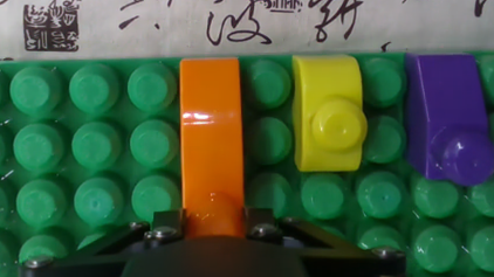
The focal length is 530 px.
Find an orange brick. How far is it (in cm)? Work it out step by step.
Location: (210, 76)
Opposite edges: (182, 149), (242, 147)
Span in pixels = sqrt((242 - 182)^2 + (149 - 147)^2) = 60 px
Real span ≈ 3.0 cm
Distance from the camera = focal length * real span / span in pixels = 530 * 3.0 / 60 = 26.5 cm
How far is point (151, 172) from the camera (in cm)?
30.2
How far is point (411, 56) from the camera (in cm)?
29.2
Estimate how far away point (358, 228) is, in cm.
30.2
